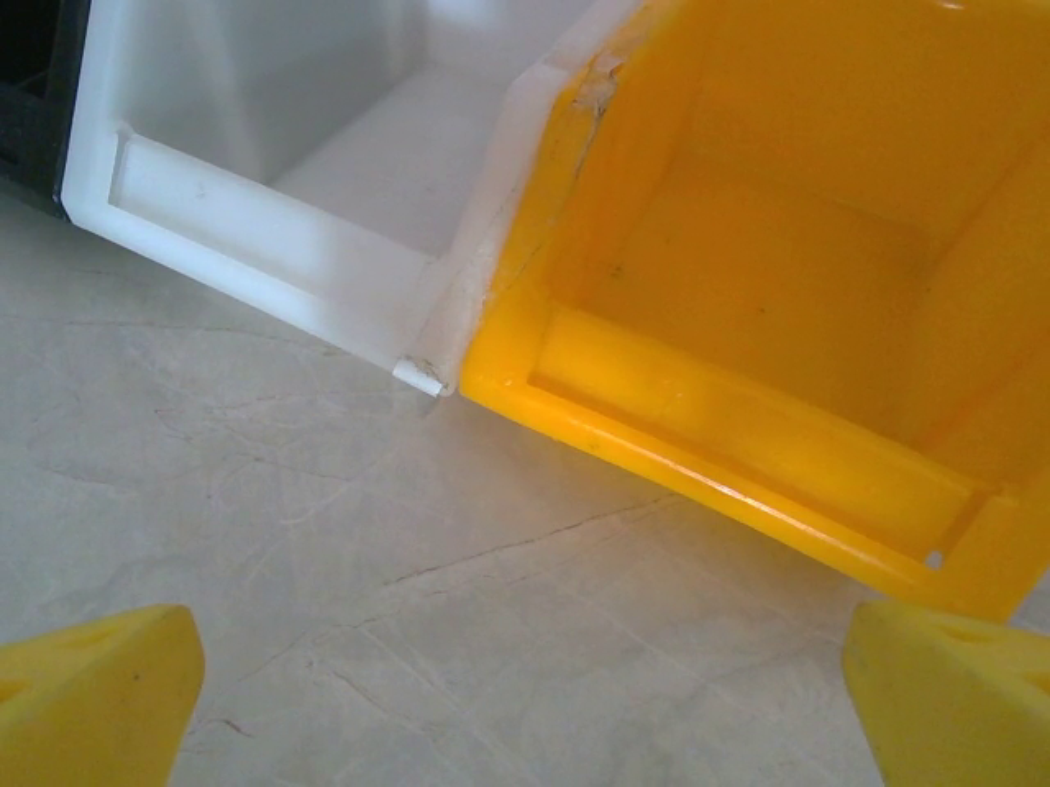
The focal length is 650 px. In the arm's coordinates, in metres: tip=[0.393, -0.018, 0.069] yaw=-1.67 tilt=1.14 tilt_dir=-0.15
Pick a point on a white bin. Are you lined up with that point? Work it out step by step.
White bin: pixel (279, 148)
Going straight down, the gripper lands at: (497, 723)
Offset right in the image ≈ -0.079 m
Offset up in the image ≈ 0.182 m
Image right, in the arm's axes = (cos(yaw), sin(yaw)) = (cos(-1.67), sin(-1.67)) = (-0.099, -0.995)
Image up, in the arm's axes = (-sin(yaw), cos(yaw)) = (0.995, -0.099)
Move = offset right * image right + offset up * image up = -0.079 * (-0.099, -0.995) + 0.182 * (0.995, -0.099) = (0.189, 0.061) m
Target = tip + move = (0.393, -0.018) + (0.189, 0.061) = (0.582, 0.043) m
Length of the move = sqrt(0.189^2 + 0.061^2) = 0.199 m
Lined up (within 0.02 m)? 0.199 >= 0.02, so no
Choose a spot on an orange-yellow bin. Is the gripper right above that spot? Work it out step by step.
Orange-yellow bin: pixel (771, 291)
Going straight down, the gripper lands at: (497, 723)
Offset right in the image ≈ 0.090 m
Offset up in the image ≈ 0.129 m
Image right, in the arm's axes = (cos(yaw), sin(yaw)) = (cos(-1.67), sin(-1.67)) = (-0.099, -0.995)
Image up, in the arm's axes = (-sin(yaw), cos(yaw)) = (0.995, -0.099)
Move = offset right * image right + offset up * image up = 0.090 * (-0.099, -0.995) + 0.129 * (0.995, -0.099) = (0.119, -0.102) m
Target = tip + move = (0.393, -0.018) + (0.119, -0.102) = (0.512, -0.120) m
Length of the move = sqrt(0.119^2 + (-0.102)^2) = 0.157 m
Lined up (within 0.02 m)? 0.157 >= 0.02, so no
